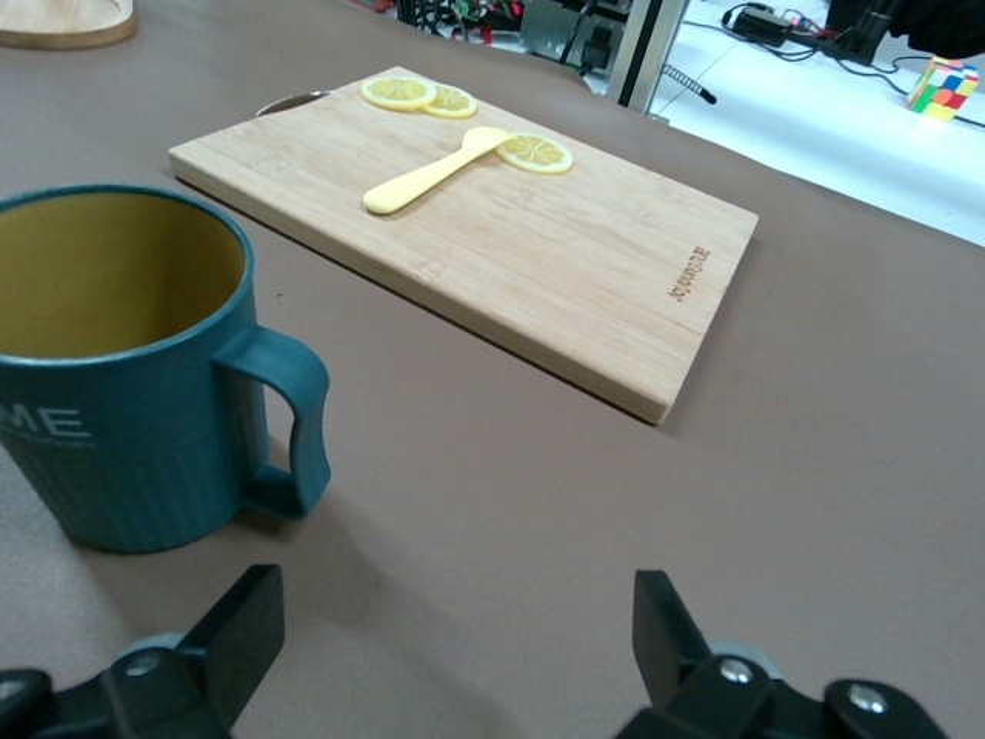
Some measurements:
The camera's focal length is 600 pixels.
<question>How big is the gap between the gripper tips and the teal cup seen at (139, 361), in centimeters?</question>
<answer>The distance separating the teal cup seen at (139, 361) from the fingertips is 10.3 cm.</answer>
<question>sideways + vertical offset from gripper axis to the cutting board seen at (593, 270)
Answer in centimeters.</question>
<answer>In gripper coordinates, pointing the fingers straight at the cutting board seen at (593, 270) calls for a shift of 6.6 cm right and 10.8 cm up.</answer>
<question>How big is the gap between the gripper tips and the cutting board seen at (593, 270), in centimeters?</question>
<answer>The distance separating the cutting board seen at (593, 270) from the fingertips is 23.3 cm.</answer>
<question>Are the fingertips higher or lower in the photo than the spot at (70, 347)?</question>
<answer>The fingertips are lower in the photo.</answer>
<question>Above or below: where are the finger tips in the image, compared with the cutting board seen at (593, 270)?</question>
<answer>The finger tips appear below the cutting board seen at (593, 270) in the image.</answer>
